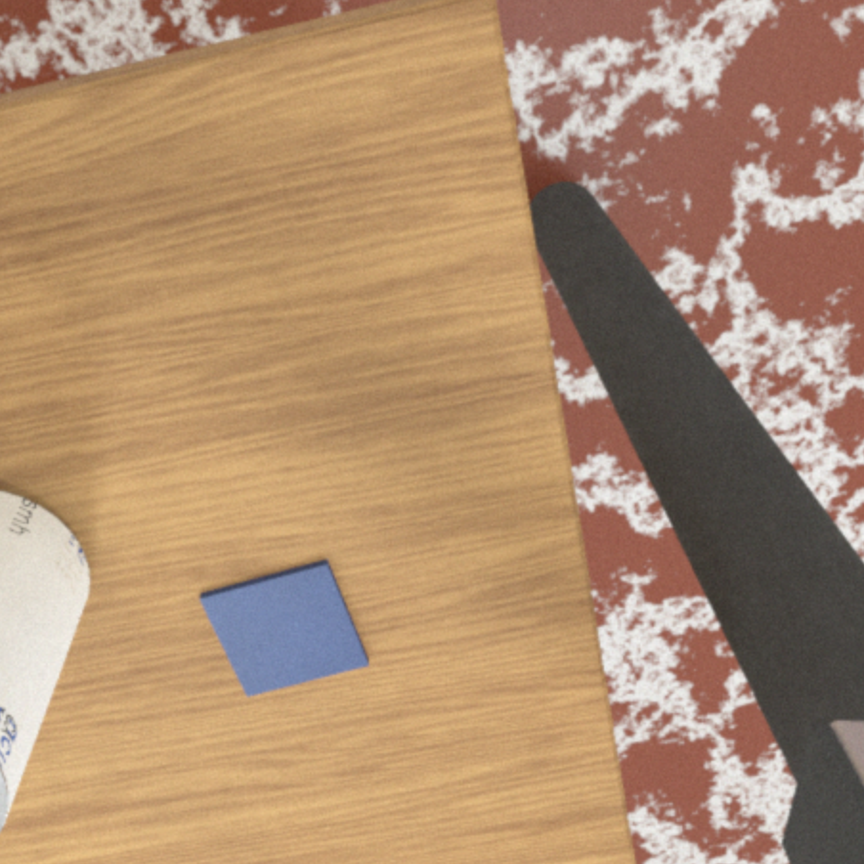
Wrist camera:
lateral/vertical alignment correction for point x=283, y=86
Left: 1.2 inches; up: 0.5 inches
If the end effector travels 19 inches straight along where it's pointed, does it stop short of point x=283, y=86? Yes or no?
No
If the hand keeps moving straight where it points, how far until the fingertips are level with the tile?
10.1 inches
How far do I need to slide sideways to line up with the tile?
Left: 1.4 inches
